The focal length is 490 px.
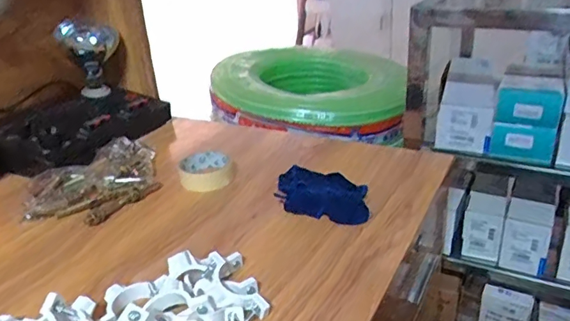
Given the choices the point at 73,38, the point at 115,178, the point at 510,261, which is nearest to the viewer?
the point at 115,178

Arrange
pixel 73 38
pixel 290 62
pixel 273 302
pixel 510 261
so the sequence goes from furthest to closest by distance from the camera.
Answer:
pixel 290 62 > pixel 73 38 > pixel 510 261 > pixel 273 302

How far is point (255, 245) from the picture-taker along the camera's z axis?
605 millimetres

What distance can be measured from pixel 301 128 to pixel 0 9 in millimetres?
595

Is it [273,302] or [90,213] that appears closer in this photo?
[273,302]

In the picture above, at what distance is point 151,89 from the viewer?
1055 millimetres

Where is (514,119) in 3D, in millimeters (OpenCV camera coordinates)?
(365, -66, 776)

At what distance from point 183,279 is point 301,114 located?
57.9 cm

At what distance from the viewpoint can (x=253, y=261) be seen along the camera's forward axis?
1.876 ft

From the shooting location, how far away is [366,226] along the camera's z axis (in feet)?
2.031

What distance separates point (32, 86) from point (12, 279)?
0.492 m

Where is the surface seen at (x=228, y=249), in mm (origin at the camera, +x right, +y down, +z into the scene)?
(-70, 109, 600)

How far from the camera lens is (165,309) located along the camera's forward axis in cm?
48.4

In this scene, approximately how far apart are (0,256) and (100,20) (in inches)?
22.59

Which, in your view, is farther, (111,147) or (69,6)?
(69,6)

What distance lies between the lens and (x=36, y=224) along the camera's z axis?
0.677 metres

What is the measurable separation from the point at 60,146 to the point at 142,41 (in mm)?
318

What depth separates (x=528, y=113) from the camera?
2.515 ft

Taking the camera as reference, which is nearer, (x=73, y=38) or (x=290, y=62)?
(x=73, y=38)

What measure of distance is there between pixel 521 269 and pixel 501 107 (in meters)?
0.295

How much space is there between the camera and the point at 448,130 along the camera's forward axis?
0.835 m

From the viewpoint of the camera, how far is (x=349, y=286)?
528 mm

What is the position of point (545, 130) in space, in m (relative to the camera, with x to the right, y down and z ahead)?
(0.411, -0.048, 0.768)
